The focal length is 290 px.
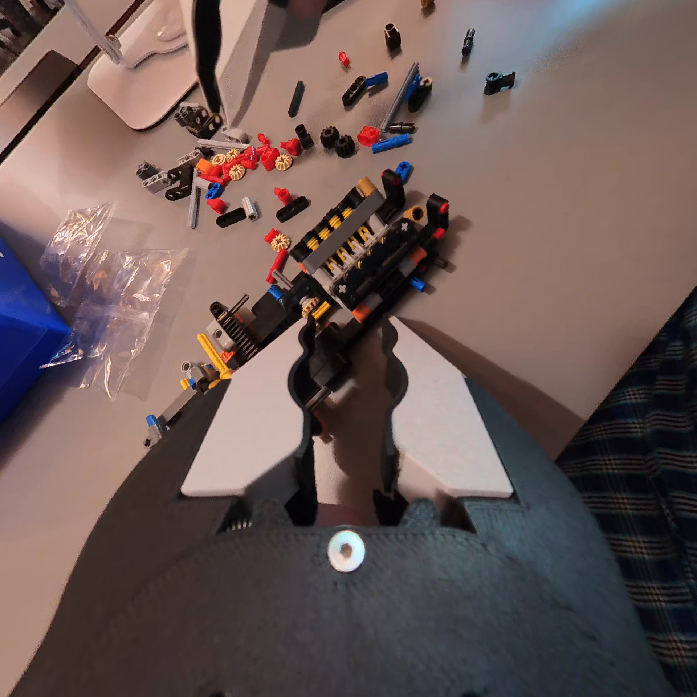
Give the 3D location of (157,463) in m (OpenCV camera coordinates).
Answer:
(-0.044, 0.027, 0.068)

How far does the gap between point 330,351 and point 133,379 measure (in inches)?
5.80

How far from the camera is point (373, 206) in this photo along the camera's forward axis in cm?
13.9

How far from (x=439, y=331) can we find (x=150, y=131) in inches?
12.61

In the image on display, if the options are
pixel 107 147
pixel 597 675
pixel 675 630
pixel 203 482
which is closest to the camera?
pixel 597 675

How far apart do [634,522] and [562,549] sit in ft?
0.480

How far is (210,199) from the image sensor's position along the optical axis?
218 millimetres

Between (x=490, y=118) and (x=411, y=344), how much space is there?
6.42 inches

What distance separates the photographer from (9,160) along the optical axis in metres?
0.331

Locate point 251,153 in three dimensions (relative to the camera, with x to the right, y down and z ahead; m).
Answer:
(-0.071, -0.144, 0.216)

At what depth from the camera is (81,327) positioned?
21.7cm

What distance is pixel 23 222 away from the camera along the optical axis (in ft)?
0.953

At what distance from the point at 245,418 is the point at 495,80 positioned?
228 millimetres

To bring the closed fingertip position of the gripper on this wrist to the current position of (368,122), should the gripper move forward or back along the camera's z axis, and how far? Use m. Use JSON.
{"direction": "forward", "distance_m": 0.049}

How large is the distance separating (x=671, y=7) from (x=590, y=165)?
10.6cm

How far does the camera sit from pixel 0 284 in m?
0.208

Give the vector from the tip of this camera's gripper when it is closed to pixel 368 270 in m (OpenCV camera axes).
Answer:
(0.009, -0.021, -0.016)

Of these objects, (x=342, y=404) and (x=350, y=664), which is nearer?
(x=350, y=664)

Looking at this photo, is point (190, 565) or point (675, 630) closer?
point (190, 565)

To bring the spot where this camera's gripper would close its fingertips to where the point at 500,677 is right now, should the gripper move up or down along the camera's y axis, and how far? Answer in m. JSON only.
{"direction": "down", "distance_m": 0.057}

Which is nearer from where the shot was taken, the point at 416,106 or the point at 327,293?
the point at 327,293

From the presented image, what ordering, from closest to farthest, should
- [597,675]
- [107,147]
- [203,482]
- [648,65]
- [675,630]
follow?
[597,675], [203,482], [675,630], [648,65], [107,147]

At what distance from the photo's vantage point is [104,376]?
0.625 feet

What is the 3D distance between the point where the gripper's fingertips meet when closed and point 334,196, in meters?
0.095

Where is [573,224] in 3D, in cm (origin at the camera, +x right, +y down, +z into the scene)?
(11.3, -6.2, 14.7)

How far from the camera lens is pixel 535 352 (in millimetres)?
137

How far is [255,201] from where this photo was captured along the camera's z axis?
0.211 metres
